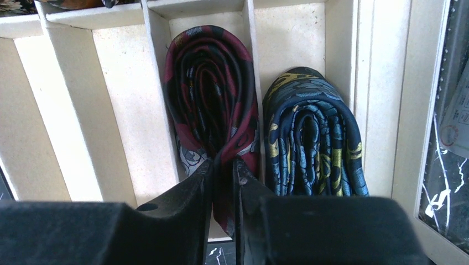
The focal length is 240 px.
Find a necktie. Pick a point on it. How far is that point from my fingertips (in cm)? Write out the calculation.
Where the fingertips would meet: pixel (222, 163), depth ≈ 14.9 cm
Necktie: pixel (313, 142), depth ≈ 15.4 cm
Ahead = object depth - fingertip depth = 15.4 - 14.9 = 0.5 cm
Right of the fingertips ≈ 5.8 cm
Down from the fingertips ≈ -1.3 cm
Straight-line distance = √(ahead² + right² + down²) = √(0.5² + 5.8² + (-1.3)²) = 6.0 cm
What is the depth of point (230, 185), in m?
0.13
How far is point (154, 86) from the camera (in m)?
0.19
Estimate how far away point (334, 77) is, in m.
0.17
